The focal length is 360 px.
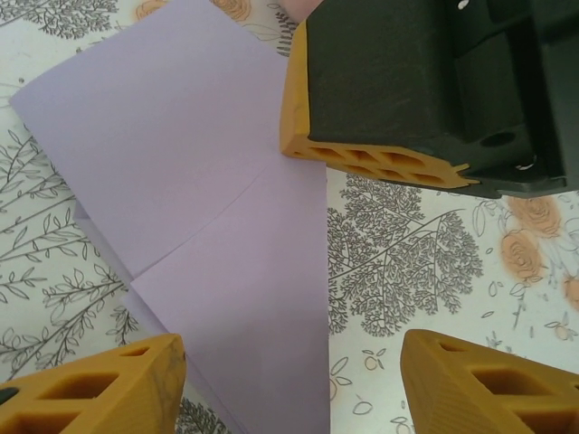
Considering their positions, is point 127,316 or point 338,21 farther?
point 127,316

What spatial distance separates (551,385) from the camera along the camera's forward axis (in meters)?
0.062

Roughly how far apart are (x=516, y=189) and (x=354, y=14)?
5.9 cm

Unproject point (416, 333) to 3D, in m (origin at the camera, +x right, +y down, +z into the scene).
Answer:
(0.032, 0.028, 0.087)

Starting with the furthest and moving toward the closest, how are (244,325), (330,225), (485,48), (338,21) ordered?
(330,225) > (244,325) > (338,21) > (485,48)

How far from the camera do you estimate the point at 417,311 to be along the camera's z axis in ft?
0.556

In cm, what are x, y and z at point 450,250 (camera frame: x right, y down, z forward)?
(8.8, 1.8, 19.0)

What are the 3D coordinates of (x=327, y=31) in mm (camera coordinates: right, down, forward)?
(11, -49, 92)

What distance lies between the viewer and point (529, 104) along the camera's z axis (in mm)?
65

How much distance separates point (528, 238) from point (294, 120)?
18.6 cm

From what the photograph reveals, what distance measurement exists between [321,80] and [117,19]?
0.540ft

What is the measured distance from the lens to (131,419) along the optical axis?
66mm

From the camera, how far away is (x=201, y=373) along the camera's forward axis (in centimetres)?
12.5

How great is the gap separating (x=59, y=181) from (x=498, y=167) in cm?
16.0

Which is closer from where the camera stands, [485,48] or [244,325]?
[485,48]

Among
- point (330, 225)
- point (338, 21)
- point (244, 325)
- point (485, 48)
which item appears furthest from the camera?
point (330, 225)

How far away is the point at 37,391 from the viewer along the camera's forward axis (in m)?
0.064

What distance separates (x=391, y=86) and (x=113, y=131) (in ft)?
0.389

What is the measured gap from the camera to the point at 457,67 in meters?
0.073

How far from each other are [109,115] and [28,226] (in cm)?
5.5

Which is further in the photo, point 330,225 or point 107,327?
point 330,225

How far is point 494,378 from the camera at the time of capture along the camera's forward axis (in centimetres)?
7.1

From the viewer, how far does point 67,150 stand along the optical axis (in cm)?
14.8

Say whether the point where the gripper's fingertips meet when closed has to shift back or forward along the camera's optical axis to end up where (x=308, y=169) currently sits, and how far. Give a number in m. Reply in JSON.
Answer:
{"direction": "forward", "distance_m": 0.039}

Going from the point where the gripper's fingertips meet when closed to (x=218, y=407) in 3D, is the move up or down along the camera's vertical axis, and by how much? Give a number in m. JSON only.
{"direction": "down", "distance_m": 0.033}

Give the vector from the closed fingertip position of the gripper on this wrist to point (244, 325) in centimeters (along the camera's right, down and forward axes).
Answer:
(-1.6, 0.3, 3.2)

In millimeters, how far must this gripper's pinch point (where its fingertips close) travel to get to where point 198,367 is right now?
48
